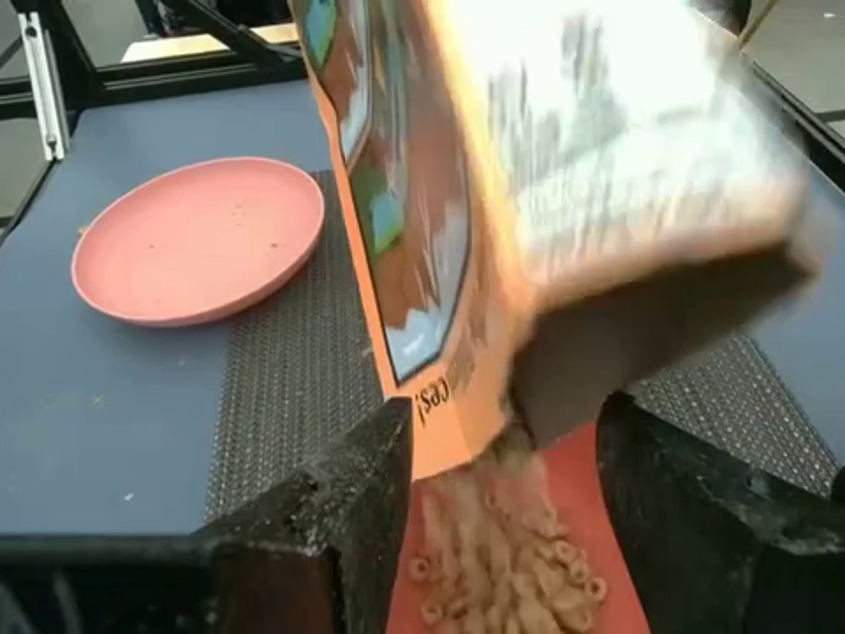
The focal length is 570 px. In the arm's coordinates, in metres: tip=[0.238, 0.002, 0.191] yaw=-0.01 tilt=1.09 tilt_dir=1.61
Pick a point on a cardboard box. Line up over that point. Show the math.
Cardboard box: pixel (571, 182)
Where the gripper would land: (500, 416)
Offset right in the picture ≈ 0.010 m
Offset up in the picture ≈ 0.006 m
Picture right, in the arm's axes = (cos(yaw), sin(yaw)) = (cos(-0.01), sin(-0.01)) = (1.000, -0.010)
Picture up, in the arm's axes = (-sin(yaw), cos(yaw)) = (0.010, 1.000)
Move = offset right * picture right + offset up * picture up = 0.010 * (1.000, -0.010) + 0.006 * (0.010, 1.000) = (0.010, 0.006) m
Goal = tip + move = (0.238, 0.002) + (0.010, 0.006) = (0.248, 0.008) m
Distance to move = sqrt(0.010^2 + 0.006^2) = 0.012 m
Lined up before moving (within 0.02 m)? 0.012 < 0.02, so yes
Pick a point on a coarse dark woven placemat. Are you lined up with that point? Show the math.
Coarse dark woven placemat: pixel (300, 390)
Where the gripper would land: (500, 416)
Offset right in the picture ≈ -0.124 m
Offset up in the picture ≈ 0.152 m
Picture right, in the arm's axes = (cos(yaw), sin(yaw)) = (cos(-0.01), sin(-0.01)) = (1.000, -0.010)
Picture up, in the arm's axes = (-sin(yaw), cos(yaw)) = (0.010, 1.000)
Move = offset right * picture right + offset up * picture up = -0.124 * (1.000, -0.010) + 0.152 * (0.010, 1.000) = (-0.122, 0.153) m
Goal = tip + move = (0.238, 0.002) + (-0.122, 0.153) = (0.116, 0.155) m
Distance to move = sqrt((-0.122)^2 + 0.153^2) = 0.196 m
Lined up (within 0.02 m)? 0.196 >= 0.02, so no
